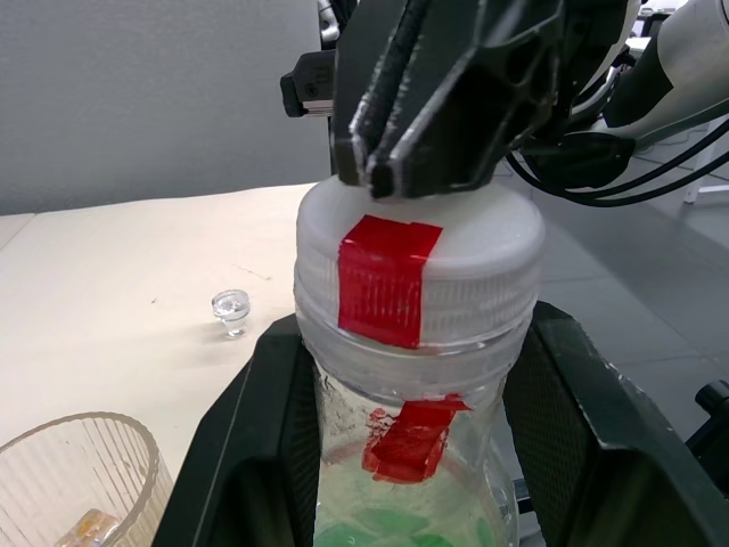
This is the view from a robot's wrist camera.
distance from camera to the spot at (721, 107)?
Options: 509 mm | 68 mm | 133 mm | 260 mm
Answer: 260 mm
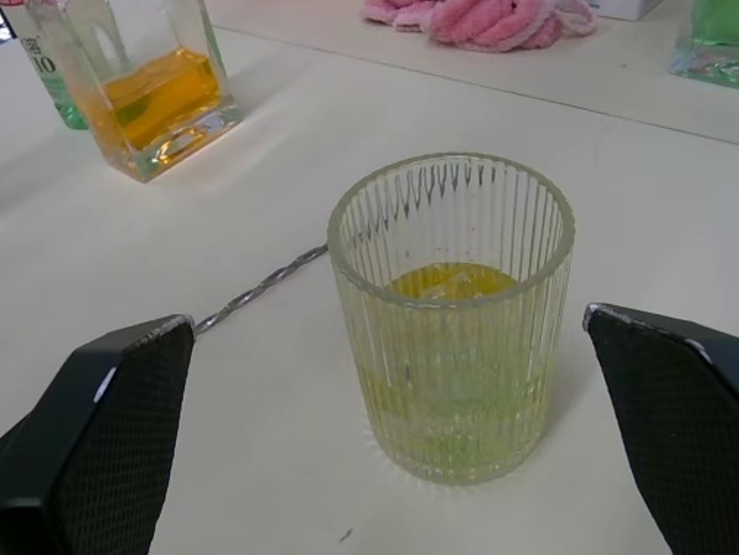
distance from camera to the spot at (166, 104)?
Options: 233 mm | 577 mm | 367 mm
Answer: 367 mm
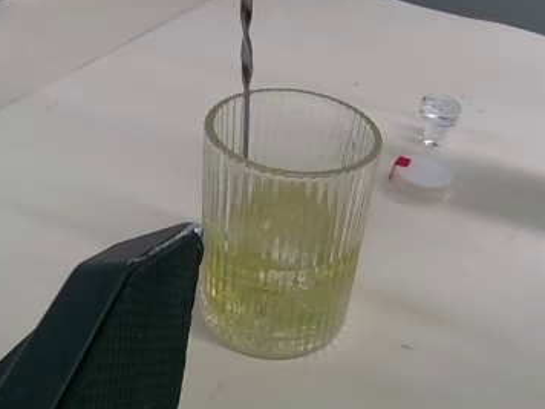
distance from camera to the spot at (331, 236)?
Options: 65 mm | 239 mm | 125 mm
Answer: 239 mm
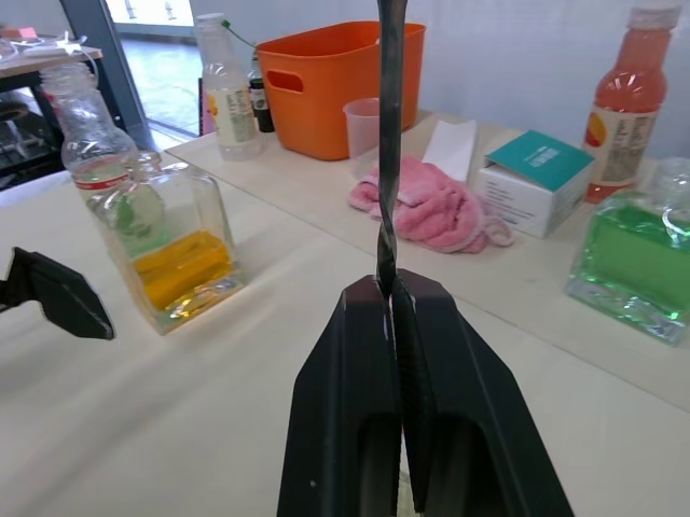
distance from camera to the spot at (71, 84)?
Options: 345 mm | 749 mm
Answer: 345 mm
